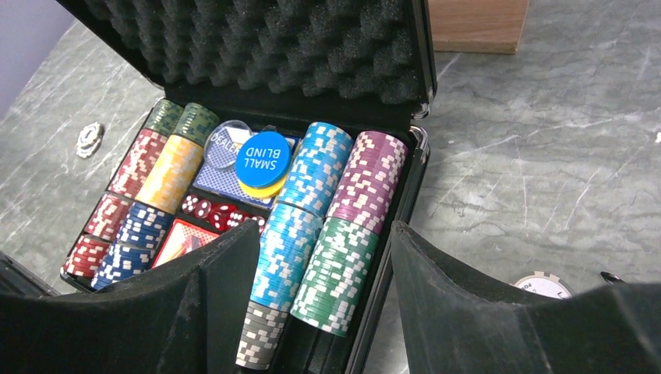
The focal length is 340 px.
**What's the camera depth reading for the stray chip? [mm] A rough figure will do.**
Depth: 206 mm.

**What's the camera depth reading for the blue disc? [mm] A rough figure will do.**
Depth: 274 mm.

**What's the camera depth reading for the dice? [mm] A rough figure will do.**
Depth: 289 mm.

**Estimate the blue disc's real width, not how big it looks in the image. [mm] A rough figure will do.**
It's about 49 mm across.

